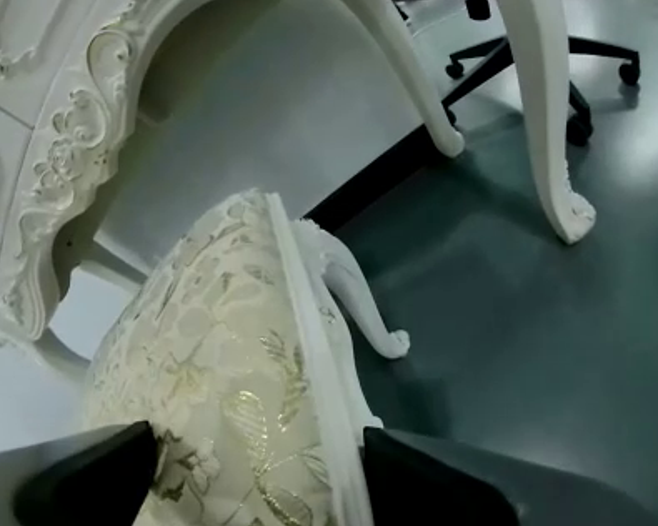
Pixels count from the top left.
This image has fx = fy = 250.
The distance from the camera to the point at (55,302) is 23.2 cm.
The point at (49,197) appears at a camera distance of 15.8 cm.
When the point at (179,148) and the point at (422,220) are compared by camera distance, the farther is the point at (422,220).
The point at (142,168) lies at roughly 52.5 cm from the camera.
